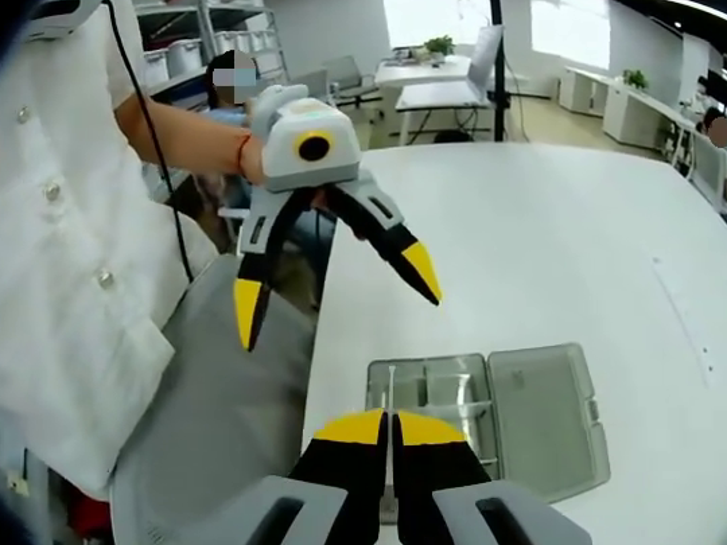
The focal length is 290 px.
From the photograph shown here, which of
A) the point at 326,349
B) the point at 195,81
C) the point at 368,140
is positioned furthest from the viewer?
the point at 368,140

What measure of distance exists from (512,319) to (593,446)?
0.186 meters

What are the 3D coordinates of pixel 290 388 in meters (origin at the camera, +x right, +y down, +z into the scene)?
(-0.091, 0.138, 0.316)

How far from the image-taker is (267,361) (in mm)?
303

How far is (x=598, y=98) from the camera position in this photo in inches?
100.85

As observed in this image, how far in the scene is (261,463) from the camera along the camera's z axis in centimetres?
23.5

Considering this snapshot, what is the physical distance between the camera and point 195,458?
0.185 metres

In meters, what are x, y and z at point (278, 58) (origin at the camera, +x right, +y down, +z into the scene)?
(-1.010, -2.379, 2.414)

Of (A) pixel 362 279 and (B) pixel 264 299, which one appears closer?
(B) pixel 264 299

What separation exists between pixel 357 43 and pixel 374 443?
14.751ft

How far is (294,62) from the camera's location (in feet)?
10.668

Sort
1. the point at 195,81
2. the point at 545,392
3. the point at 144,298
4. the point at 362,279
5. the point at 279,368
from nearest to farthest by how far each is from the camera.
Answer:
the point at 144,298
the point at 545,392
the point at 279,368
the point at 362,279
the point at 195,81

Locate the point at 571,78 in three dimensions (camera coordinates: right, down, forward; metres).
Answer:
(2.919, -2.926, 2.586)

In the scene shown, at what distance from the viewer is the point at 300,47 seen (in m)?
3.090

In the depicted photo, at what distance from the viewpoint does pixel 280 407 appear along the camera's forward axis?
0.293 metres

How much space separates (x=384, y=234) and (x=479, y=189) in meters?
0.389

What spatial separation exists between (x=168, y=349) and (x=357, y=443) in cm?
19.6

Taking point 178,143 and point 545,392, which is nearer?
point 545,392

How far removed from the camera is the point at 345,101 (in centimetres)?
368.2

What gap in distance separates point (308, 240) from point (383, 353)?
0.739m

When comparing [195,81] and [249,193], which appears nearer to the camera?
[249,193]

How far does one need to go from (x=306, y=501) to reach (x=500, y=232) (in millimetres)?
457

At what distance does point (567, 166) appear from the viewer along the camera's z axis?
542 mm
